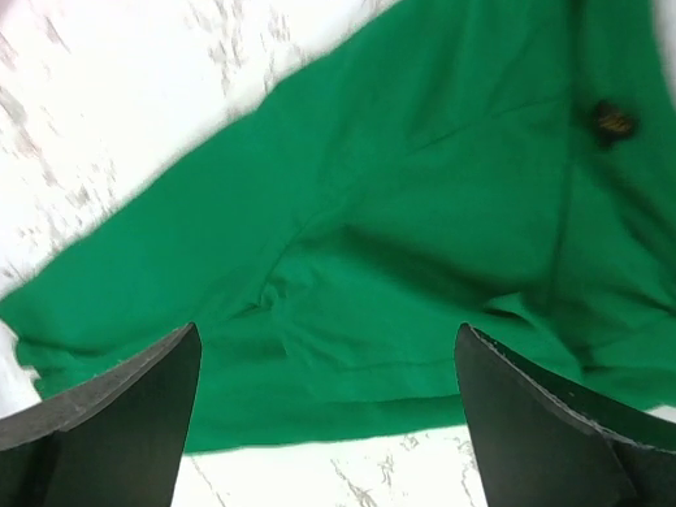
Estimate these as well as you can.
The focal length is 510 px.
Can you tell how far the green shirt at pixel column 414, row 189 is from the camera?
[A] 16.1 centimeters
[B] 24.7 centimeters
B
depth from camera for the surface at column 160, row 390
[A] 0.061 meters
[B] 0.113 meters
B
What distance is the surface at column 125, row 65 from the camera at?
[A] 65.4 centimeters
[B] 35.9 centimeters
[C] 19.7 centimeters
B
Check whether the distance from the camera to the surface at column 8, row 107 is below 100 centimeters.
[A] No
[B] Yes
B
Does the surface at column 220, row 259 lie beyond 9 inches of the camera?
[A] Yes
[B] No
A
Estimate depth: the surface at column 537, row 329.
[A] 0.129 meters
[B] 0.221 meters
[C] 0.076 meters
B
